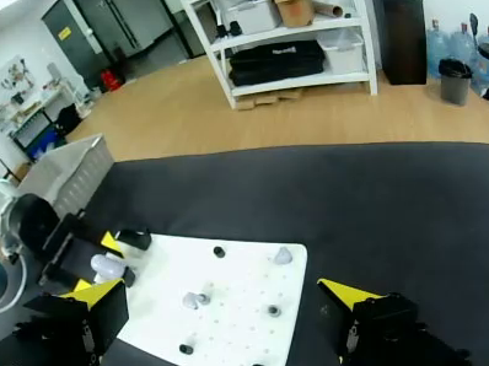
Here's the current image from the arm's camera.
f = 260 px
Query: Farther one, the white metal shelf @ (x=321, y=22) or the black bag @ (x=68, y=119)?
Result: black bag
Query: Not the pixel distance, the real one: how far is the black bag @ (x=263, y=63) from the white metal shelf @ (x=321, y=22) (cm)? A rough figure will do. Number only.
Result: 58
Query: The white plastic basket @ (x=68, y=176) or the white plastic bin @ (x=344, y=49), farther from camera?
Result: white plastic bin
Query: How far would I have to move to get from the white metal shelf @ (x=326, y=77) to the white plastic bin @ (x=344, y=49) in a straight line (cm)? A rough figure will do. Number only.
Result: 27
